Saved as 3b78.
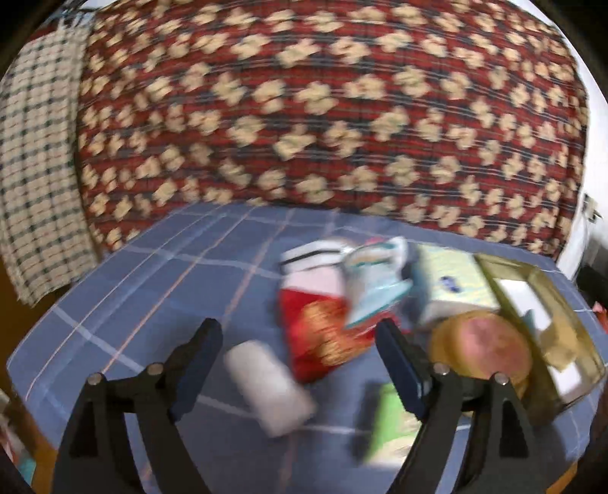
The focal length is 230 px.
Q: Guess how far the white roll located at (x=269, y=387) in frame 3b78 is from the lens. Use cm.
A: About 14.5 centimetres.
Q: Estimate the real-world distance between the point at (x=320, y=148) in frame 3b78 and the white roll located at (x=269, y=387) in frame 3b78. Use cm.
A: Approximately 44.3 centimetres.
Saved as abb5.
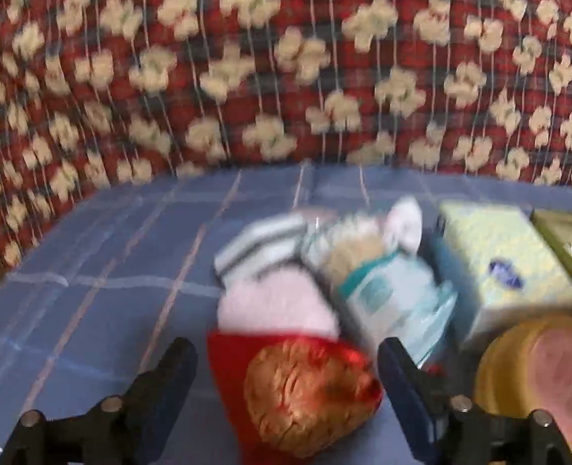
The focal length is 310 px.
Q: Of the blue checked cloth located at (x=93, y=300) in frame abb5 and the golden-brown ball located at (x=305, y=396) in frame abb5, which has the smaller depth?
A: It's the golden-brown ball.
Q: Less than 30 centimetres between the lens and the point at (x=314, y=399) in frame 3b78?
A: yes
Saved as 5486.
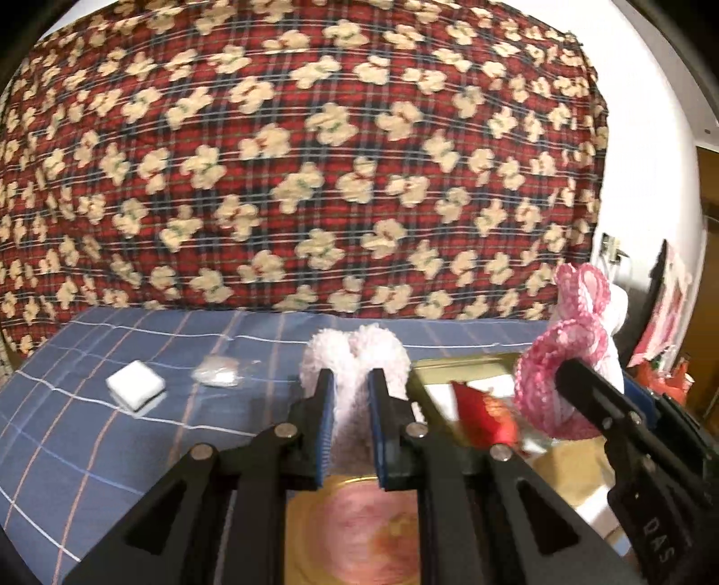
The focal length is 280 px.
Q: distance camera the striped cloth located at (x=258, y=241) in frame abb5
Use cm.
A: 20.2 centimetres, roughly.
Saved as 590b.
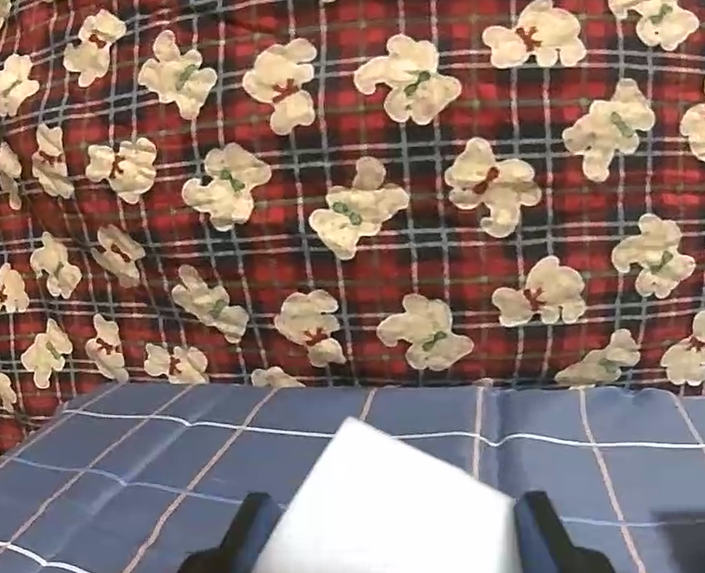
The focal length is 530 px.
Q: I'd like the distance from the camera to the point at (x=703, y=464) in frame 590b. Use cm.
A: 29.1 centimetres, roughly.
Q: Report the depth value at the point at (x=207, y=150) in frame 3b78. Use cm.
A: About 47.8 centimetres.
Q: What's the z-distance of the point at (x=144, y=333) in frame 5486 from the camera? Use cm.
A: It's about 35.9 centimetres away.
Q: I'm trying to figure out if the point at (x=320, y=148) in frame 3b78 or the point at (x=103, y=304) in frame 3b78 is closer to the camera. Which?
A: The point at (x=103, y=304) in frame 3b78 is nearer the lens.
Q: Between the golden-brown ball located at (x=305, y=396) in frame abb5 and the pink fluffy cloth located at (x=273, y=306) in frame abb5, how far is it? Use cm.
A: Around 6.4 centimetres, point to point.
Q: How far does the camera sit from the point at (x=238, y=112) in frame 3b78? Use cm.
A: Around 41.5 centimetres.
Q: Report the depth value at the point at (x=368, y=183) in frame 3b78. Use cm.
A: 47.4 centimetres from the camera.
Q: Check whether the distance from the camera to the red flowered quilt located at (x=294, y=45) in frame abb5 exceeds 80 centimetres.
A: no
